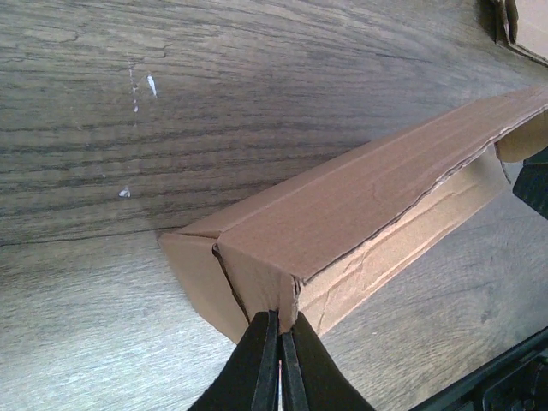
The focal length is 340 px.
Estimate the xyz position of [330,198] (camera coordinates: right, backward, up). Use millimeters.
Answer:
(18, -117, 4)

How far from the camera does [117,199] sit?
0.179 meters

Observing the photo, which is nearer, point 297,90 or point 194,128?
point 194,128

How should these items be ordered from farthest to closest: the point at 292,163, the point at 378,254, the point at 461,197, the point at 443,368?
1. the point at 443,368
2. the point at 292,163
3. the point at 461,197
4. the point at 378,254

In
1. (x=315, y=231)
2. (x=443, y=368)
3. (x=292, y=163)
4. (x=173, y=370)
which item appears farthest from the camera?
(x=443, y=368)

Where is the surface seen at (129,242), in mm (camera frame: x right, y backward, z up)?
(-80, -181, -19)

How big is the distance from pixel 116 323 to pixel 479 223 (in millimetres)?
339

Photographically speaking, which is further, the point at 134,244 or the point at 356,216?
the point at 134,244

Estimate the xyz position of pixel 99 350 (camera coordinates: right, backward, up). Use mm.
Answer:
(-92, -171, -73)

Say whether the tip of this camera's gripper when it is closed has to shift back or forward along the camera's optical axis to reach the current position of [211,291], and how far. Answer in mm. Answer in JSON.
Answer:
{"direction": "forward", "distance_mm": 44}

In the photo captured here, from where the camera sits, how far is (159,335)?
18.6 centimetres

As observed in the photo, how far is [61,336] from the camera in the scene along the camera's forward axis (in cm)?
16.3

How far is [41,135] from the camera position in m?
0.164

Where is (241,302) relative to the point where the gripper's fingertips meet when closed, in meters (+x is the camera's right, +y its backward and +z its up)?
(-0.013, -0.020, 0.002)

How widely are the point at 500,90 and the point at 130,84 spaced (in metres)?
0.392

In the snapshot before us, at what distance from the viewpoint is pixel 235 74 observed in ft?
0.714

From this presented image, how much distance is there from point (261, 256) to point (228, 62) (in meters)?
0.167

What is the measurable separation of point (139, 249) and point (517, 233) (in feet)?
1.307

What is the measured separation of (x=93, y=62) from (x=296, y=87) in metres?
0.129

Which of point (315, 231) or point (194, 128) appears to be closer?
point (315, 231)

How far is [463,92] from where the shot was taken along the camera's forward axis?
341mm

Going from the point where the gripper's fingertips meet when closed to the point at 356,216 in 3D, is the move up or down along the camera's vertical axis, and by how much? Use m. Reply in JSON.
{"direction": "up", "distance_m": 0.032}

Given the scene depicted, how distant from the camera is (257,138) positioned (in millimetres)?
222

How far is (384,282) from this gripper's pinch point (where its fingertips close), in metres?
0.064

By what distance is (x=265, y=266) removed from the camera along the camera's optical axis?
0.087 metres

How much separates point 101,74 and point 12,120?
4.8 centimetres

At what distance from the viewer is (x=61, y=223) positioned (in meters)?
0.166
